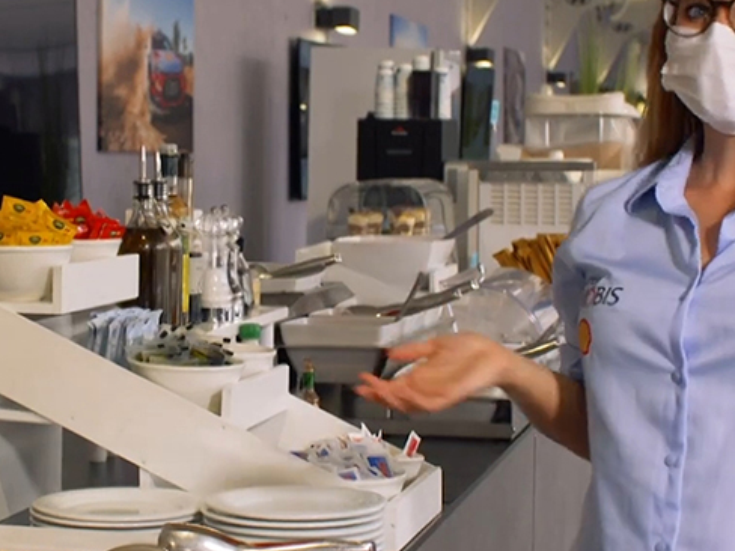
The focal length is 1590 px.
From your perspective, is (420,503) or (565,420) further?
(420,503)

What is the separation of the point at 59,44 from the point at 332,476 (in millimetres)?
2985

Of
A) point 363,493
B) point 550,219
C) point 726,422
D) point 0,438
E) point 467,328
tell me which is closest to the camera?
point 726,422

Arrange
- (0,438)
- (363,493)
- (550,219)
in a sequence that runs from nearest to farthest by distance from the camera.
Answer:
(363,493), (0,438), (550,219)

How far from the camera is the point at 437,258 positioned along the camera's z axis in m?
4.67

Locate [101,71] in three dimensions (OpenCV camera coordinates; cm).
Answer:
(-92, -70, 542)

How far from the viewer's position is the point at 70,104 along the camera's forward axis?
507 centimetres

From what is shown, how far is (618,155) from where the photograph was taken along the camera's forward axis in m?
7.37

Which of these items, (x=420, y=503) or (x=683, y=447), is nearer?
(x=683, y=447)

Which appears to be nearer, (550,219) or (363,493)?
(363,493)

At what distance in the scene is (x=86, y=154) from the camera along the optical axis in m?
5.36

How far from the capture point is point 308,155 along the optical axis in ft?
25.7

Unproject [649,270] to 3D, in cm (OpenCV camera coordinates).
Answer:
(30, -1, 173)

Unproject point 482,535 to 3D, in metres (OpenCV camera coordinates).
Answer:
(0.19, 0.44, 2.75)

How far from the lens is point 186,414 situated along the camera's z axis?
7.97 feet

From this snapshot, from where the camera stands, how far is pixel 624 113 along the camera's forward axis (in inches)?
301

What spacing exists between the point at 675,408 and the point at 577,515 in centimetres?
221

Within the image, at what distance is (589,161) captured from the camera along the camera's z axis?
229 inches

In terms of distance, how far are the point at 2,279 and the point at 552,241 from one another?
2463mm

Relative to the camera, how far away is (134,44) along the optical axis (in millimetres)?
5698

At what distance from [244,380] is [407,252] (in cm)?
214

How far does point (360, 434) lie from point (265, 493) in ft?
1.16

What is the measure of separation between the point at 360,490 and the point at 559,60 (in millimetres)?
14227
